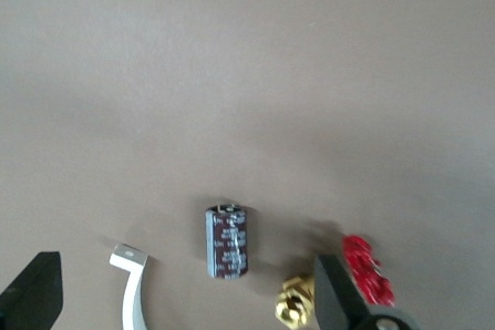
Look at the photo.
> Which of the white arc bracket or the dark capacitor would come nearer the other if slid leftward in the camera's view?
the dark capacitor
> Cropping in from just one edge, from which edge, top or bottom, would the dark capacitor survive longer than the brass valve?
bottom
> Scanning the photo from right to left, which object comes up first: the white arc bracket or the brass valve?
the brass valve
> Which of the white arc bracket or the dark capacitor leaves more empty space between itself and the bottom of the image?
the dark capacitor
